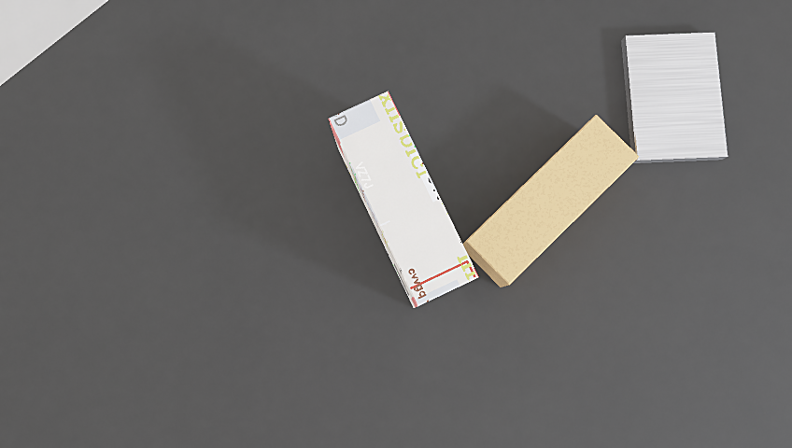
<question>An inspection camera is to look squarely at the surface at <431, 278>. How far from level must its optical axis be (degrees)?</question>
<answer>about 90°</answer>
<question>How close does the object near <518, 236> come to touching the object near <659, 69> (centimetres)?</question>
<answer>about 0.9 centimetres</answer>
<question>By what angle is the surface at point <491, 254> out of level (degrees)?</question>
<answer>about 0°</answer>
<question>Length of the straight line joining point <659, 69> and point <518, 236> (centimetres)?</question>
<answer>about 16.1 centimetres</answer>
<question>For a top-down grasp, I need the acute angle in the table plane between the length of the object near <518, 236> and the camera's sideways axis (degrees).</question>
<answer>about 44°</answer>
